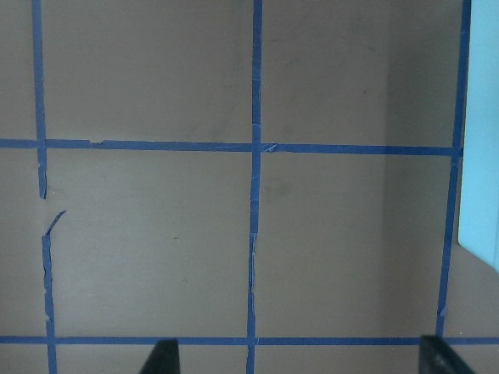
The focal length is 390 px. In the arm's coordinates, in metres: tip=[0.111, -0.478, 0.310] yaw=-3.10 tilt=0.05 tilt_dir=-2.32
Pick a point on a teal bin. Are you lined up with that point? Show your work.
Teal bin: pixel (498, 211)
Going straight down, the gripper lands at: (268, 232)
Gap right in the image ≈ 0.231 m
Gap up in the image ≈ 0.028 m
Image right, in the arm's axes = (cos(yaw), sin(yaw)) = (cos(-3.10), sin(-3.10)) = (-0.999, -0.042)
Image up, in the arm's axes = (-sin(yaw), cos(yaw)) = (0.042, -0.999)
Move = gap right × image right + gap up × image up = 0.231 × (-0.999, -0.042) + 0.028 × (0.042, -0.999) = (-0.230, -0.038) m
New position = tip + move = (0.111, -0.478) + (-0.230, -0.038) = (-0.119, -0.516) m
Length of the move = √((-0.230)² + (-0.038)²) = 0.233 m
Lined up (within 0.02 m)? 0.233 ≥ 0.02, so no
